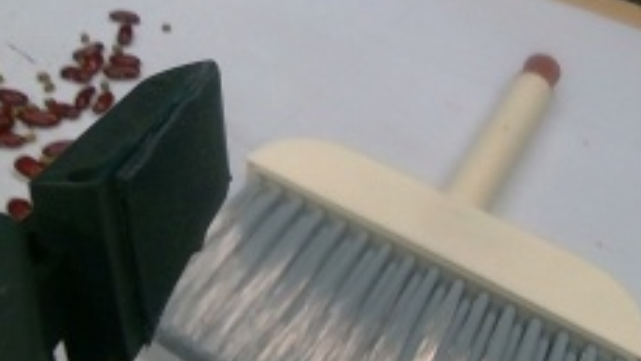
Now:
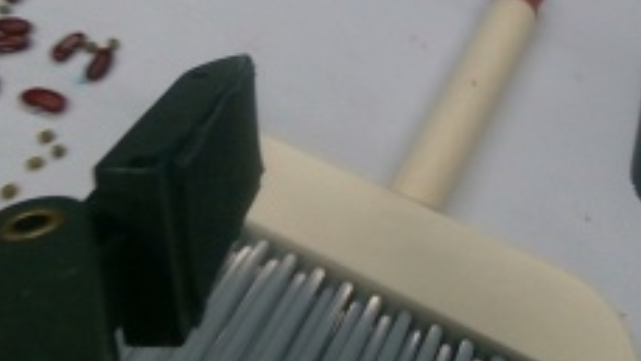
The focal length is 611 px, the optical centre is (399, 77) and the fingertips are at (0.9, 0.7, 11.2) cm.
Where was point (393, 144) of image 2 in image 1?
[437, 172]
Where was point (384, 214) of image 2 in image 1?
[439, 207]
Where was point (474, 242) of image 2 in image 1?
[515, 231]
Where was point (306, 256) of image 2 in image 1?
[377, 232]
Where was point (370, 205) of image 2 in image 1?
[427, 200]
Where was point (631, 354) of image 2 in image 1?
out of view
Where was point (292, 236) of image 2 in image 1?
[366, 215]
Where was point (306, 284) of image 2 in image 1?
[374, 257]
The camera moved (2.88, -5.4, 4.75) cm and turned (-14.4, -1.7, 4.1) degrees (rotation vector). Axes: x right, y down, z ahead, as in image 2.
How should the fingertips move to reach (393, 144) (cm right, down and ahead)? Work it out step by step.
In image 1: (437, 172)
Lens distortion: small
Without the rotation = (437, 172) rotated by (14.4, 1.7, -4.1) degrees = (456, 14)
Disparity in y = 14 - 144 = -130 px
Pixels from centre = 14 - 77 = -63 px
Depth = (focal length * move down - pixels from centre * move ahead) / disparity = (611 * (-5.4) - (-63) * 4.75) / (-130) = (-3299.4 - (-299.25)) / (-130) = -3000.15 / (-130) = 23.1 cm
Right of the camera = (x - centre x) * depth / focal length = (393 - 399) * 23.1 / 611 = -0.2 cm
Down from the camera = (y - centre y) * depth / focal length = (144 - 77) * 23.1 / 611 = 2.5 cm
From the fingertips = (right, down, depth) - fingertips = (-0.2, 2.5, 23.1) - (0.9, 0.7, 11.2) = (-1.1, 1.8, 11.9) cm
Would closing now pinch that exact spot? no
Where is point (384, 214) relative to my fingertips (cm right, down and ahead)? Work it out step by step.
In image 1: (439, 207)
Lens distortion: small
Without the rotation = (439, 207) rotated by (14.4, 1.7, -4.1) degrees = (460, 48)
Disparity in y = 48 - 214 = -166 px
Pixels from centre = 48 - 77 = -29 px
Depth = (focal length * move down - pixels from centre * move ahead) / disparity = (611 * (-5.4) - (-29) * 4.75) / (-166) = (-3299.4 - (-137.75)) / (-166) = -3161.65 / (-166) = 19.0 cm
Right of the camera = (x - centre x) * depth / focal length = (384 - 399) * 19.0 / 611 = -0.5 cm
Down from the camera = (y - centre y) * depth / focal length = (214 - 77) * 19.0 / 611 = 4.3 cm
From the fingertips = (right, down, depth) - fingertips = (-0.5, 4.3, 19.0) - (0.9, 0.7, 11.2) = (-1.4, 3.6, 7.8) cm
Would closing now pinch that exact spot? no
